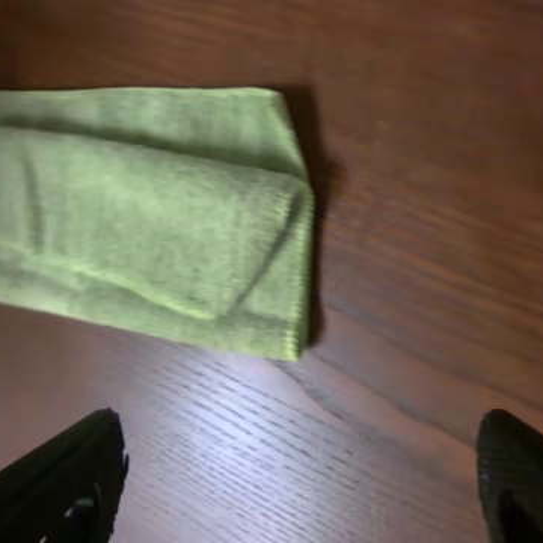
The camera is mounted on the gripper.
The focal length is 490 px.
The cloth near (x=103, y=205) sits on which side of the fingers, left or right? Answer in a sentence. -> To center on the cloth near (x=103, y=205), the arm must translate left.
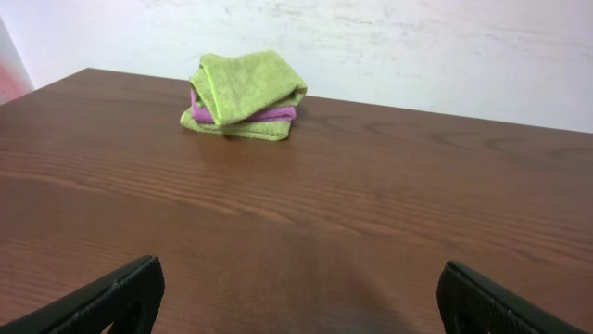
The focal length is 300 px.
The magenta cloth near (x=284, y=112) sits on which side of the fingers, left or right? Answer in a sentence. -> To center on the magenta cloth near (x=284, y=112), the arm must translate left.
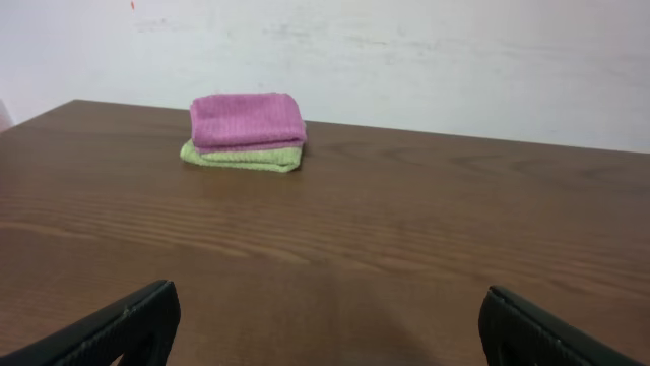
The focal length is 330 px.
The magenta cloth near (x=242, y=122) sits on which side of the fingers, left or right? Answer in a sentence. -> To center on the magenta cloth near (x=242, y=122), the arm must translate left.
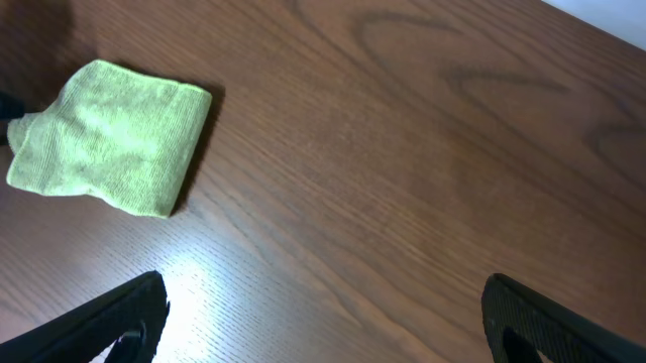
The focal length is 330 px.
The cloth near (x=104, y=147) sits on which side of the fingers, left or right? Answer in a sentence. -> To center on the cloth near (x=104, y=147), the arm must translate left.
